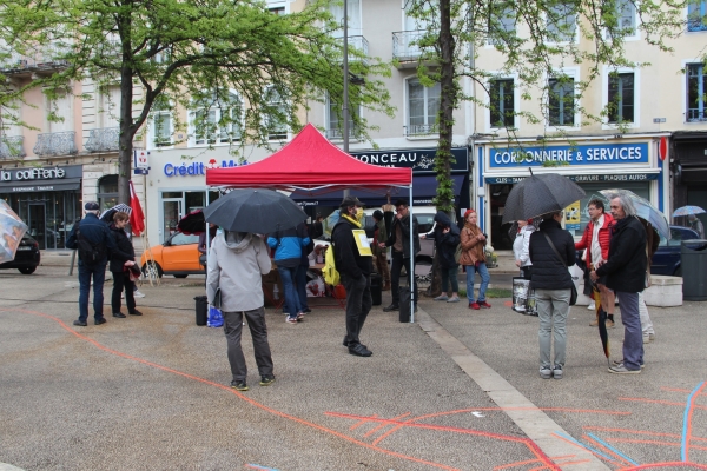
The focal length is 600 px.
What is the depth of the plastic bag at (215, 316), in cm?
865.6
